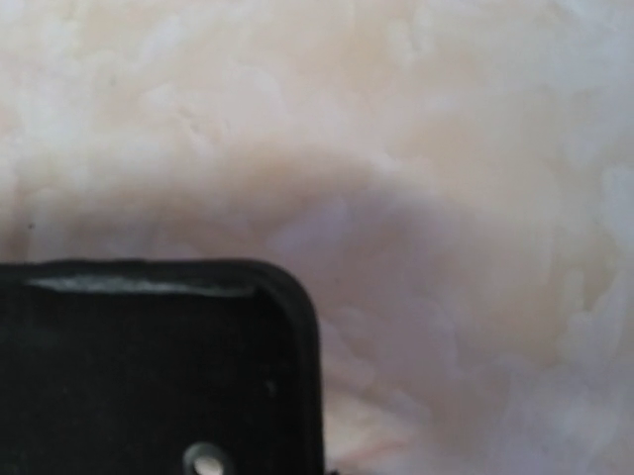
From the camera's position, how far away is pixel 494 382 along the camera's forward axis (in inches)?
5.00

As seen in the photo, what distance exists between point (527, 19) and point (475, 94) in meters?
0.030

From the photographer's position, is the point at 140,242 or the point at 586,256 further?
the point at 140,242

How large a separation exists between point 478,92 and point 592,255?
0.055 meters

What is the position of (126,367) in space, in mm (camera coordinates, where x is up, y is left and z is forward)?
(-36, 52, 134)

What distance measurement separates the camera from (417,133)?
13.8cm

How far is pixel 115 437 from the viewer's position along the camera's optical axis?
0.439ft

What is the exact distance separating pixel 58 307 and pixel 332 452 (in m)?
0.088

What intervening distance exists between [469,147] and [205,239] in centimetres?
7.9

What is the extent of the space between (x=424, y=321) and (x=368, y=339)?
0.052ft

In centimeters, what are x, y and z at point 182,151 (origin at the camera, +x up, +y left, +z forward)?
(2.6, 3.9, 14.9)

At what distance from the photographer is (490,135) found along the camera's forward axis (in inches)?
5.31

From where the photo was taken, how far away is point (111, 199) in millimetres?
152

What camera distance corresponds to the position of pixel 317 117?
0.144 meters

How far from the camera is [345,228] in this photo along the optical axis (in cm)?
13.8

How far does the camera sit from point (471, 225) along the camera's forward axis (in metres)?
0.133

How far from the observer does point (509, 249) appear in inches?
5.14

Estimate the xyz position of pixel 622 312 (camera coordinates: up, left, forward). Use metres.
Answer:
(-0.020, -0.084, 0.123)

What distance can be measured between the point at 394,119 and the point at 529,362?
7.6cm
